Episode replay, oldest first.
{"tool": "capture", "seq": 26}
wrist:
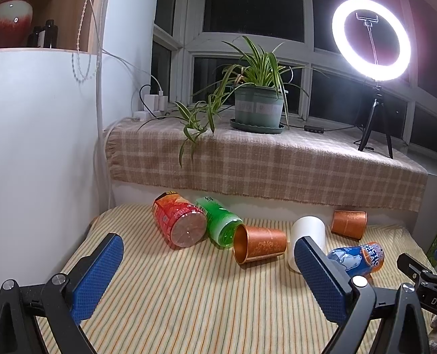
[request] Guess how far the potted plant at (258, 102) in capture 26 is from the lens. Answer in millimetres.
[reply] 479
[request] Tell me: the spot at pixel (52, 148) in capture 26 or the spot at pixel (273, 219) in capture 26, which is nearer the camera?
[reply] spot at pixel (52, 148) in capture 26
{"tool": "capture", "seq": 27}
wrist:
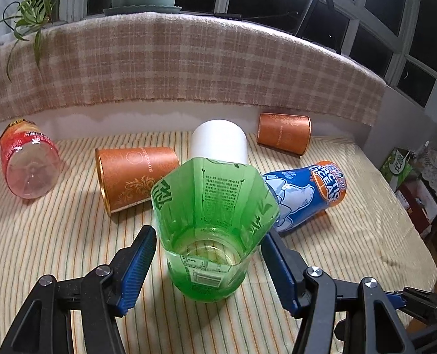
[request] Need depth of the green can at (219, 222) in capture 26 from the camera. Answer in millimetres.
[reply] 378
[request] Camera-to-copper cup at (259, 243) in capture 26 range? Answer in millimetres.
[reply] 330
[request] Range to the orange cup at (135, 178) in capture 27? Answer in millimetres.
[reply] 185
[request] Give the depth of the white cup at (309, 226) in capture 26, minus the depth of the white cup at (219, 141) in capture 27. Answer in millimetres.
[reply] 133
